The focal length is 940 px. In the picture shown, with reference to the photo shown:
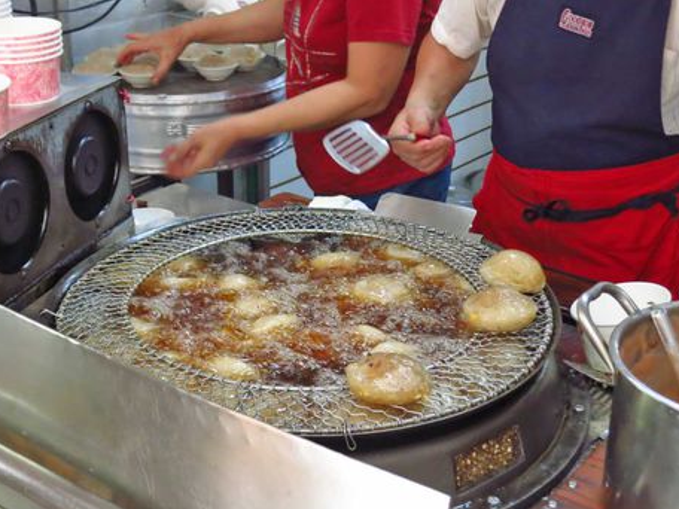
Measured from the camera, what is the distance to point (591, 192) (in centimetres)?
227

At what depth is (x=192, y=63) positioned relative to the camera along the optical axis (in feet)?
10.9

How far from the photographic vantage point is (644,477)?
113 cm

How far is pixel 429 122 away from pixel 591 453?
112 centimetres

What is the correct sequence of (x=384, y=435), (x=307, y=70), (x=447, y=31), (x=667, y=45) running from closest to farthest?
(x=384, y=435) < (x=667, y=45) < (x=447, y=31) < (x=307, y=70)

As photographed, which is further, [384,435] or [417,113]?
[417,113]

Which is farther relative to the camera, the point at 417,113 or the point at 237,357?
the point at 417,113

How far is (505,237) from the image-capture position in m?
2.41

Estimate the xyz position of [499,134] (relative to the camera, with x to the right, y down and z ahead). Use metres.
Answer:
(0.41, -0.31, 2.45)

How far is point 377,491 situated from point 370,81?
6.17 feet

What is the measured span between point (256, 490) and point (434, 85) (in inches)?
68.0

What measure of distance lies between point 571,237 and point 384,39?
755 mm

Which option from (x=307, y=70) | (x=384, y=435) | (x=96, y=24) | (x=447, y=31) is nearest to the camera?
(x=384, y=435)

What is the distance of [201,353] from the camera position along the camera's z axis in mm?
1495

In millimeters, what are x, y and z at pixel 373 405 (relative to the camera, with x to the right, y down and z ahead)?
(47, 212, 1317)

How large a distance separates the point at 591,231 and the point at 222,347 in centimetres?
111

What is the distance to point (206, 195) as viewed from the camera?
93.3 inches

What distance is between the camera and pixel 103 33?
12.2 feet

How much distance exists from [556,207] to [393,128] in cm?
44

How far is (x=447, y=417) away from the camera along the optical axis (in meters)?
1.29

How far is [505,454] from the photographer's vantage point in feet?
4.47

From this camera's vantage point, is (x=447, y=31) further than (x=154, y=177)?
No

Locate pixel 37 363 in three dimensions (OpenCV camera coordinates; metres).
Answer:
(-0.38, 0.14, 1.18)
